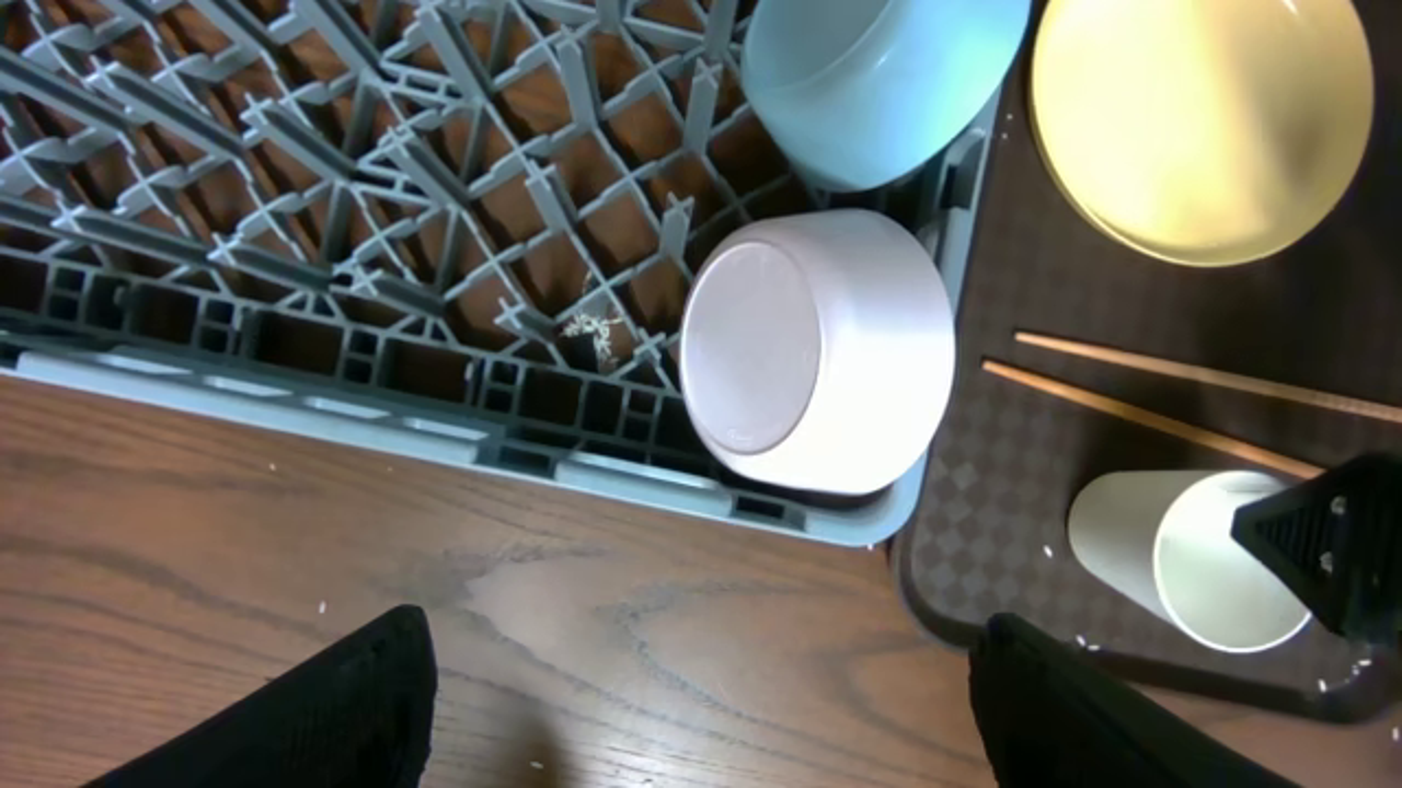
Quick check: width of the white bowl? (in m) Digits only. 0.106
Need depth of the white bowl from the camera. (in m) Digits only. 0.236
